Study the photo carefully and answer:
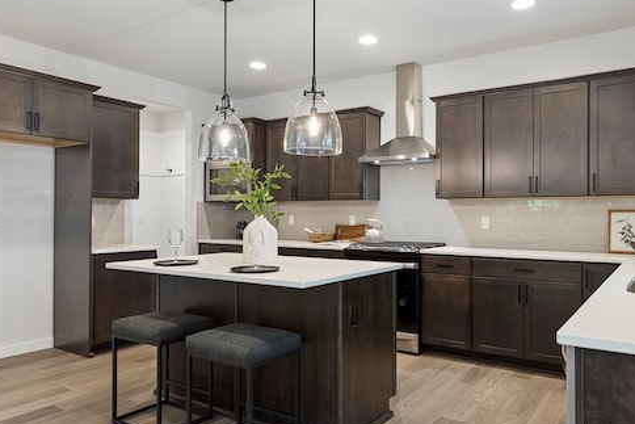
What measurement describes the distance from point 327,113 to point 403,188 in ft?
7.68

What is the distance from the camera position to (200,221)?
6.15 meters

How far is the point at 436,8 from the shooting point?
3.60 m

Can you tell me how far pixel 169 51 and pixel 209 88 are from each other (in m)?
1.38

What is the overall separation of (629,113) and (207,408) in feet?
12.2

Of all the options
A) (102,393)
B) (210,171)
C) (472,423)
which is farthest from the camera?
(210,171)

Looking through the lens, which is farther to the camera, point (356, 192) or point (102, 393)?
point (356, 192)

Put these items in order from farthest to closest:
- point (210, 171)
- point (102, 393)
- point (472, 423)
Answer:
point (210, 171) > point (102, 393) > point (472, 423)

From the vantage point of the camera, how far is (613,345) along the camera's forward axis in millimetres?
1189

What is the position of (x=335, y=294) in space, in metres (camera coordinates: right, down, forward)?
(0.10, 0.43, 2.55)

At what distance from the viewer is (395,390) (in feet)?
10.3

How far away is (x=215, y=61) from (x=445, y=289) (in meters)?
3.14

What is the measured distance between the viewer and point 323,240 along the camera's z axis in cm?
539

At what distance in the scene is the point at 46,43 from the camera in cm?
456

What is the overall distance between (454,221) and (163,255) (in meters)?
3.86

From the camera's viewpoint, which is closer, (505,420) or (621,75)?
(505,420)

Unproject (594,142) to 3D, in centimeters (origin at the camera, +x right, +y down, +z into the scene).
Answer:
(224, -56, 382)

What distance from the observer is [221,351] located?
94.6 inches

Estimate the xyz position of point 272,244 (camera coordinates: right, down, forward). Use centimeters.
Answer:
(-27, 20, 298)

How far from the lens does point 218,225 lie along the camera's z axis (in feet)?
21.0

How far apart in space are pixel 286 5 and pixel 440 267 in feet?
8.00

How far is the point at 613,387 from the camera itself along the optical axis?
4.02 ft

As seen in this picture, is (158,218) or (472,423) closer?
(472,423)
